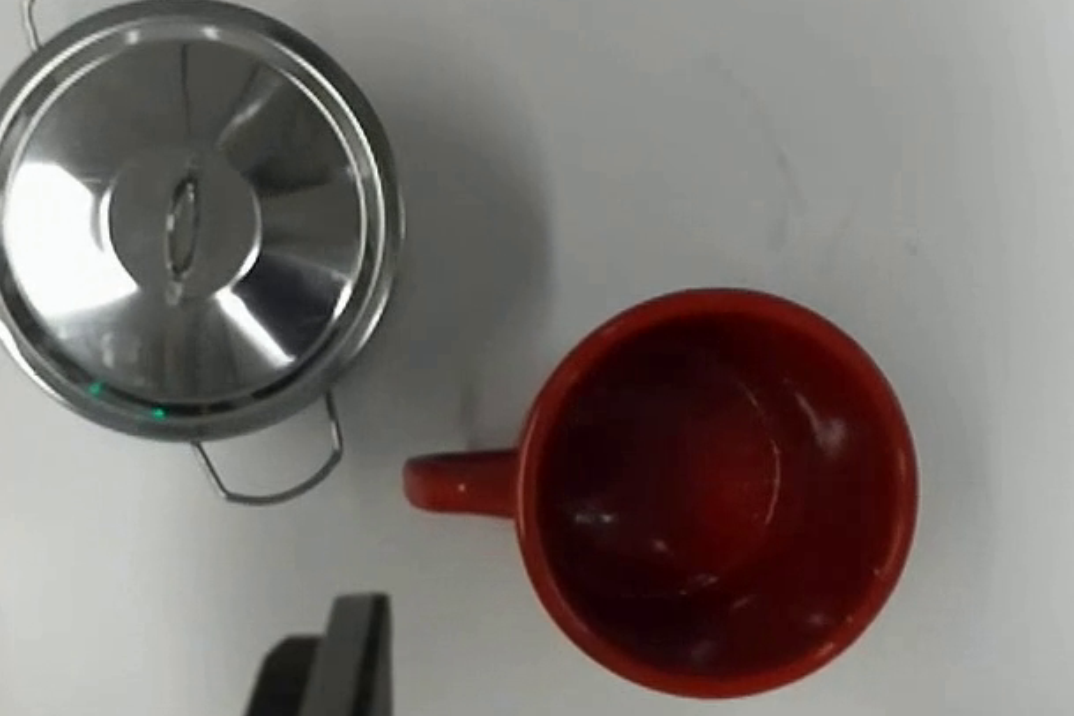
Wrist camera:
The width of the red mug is 9.0cm.
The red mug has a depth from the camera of 36.4cm.
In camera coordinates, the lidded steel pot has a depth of 29.3cm.
